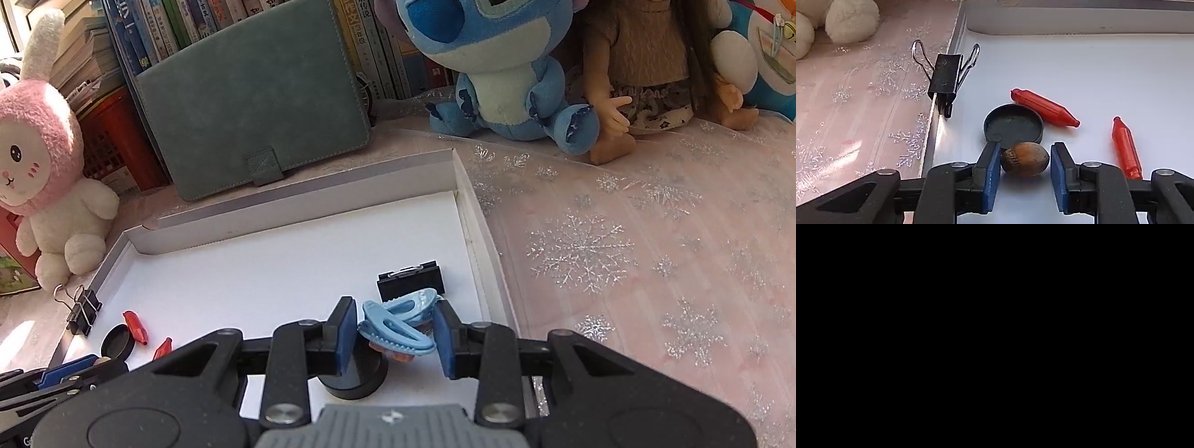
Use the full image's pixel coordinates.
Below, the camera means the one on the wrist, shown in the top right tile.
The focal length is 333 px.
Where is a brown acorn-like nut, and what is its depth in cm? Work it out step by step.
Location: (1025, 159)
Endpoints: (1024, 141), (1024, 177)
Apparent span = 177 - 141 = 36 px
Physical span ~ 1.8 cm
Distance = focal length * physical span / apparent span = 333 * 1.8 / 36 = 16.6 cm
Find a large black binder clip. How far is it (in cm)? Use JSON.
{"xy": [946, 79], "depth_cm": 17.7}
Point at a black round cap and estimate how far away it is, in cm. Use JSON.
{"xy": [1014, 123], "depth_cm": 19.1}
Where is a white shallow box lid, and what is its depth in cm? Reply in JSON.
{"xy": [1118, 21], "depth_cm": 26.7}
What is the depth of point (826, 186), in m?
0.153
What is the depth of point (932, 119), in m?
0.156
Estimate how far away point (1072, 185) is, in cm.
10.0
